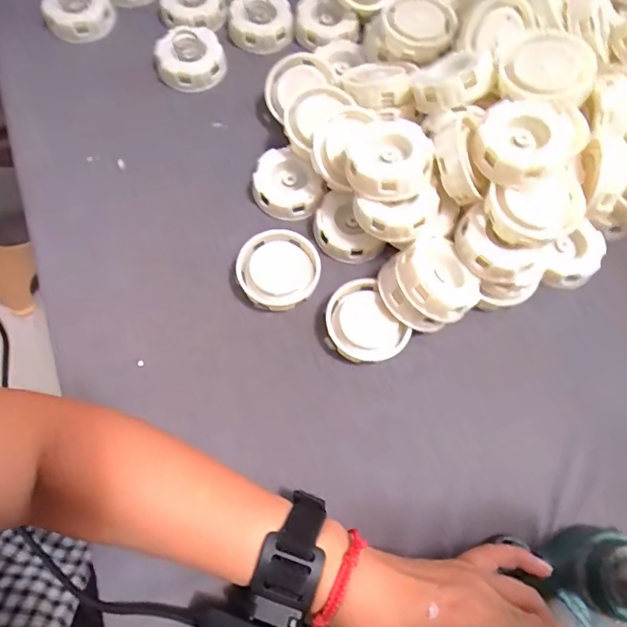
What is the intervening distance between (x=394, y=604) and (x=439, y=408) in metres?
0.143

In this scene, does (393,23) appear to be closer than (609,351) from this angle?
No

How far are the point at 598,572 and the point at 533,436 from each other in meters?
0.095

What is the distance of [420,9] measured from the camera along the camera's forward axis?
16.57 inches

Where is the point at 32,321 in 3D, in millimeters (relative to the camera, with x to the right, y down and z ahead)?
(-635, 17, 1078)

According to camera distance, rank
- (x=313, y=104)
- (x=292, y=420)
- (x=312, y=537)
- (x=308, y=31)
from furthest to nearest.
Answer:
(x=308, y=31)
(x=313, y=104)
(x=292, y=420)
(x=312, y=537)

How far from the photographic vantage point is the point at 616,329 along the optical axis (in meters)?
0.389

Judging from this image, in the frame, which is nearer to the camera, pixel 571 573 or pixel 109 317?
pixel 571 573

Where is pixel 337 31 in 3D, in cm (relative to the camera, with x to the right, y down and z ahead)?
(2.3, -27.5, 46.8)

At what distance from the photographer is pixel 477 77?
1.177 feet

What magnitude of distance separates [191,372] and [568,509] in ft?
0.959

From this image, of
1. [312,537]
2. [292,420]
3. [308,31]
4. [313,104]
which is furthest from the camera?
[308,31]

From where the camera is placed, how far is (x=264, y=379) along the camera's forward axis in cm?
36.4

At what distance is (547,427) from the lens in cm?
35.9

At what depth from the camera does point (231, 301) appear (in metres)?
0.389

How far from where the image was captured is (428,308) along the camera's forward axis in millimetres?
334

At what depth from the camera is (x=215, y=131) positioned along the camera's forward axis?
0.453 metres

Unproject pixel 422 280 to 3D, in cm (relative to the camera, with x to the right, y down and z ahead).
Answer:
(7.5, -2.3, 33.1)

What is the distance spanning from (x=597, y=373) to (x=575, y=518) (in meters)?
0.113

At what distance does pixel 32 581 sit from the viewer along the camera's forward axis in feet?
1.221

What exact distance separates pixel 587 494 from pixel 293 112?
376 millimetres

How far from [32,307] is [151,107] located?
29.84 inches

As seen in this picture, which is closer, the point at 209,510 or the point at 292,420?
the point at 209,510
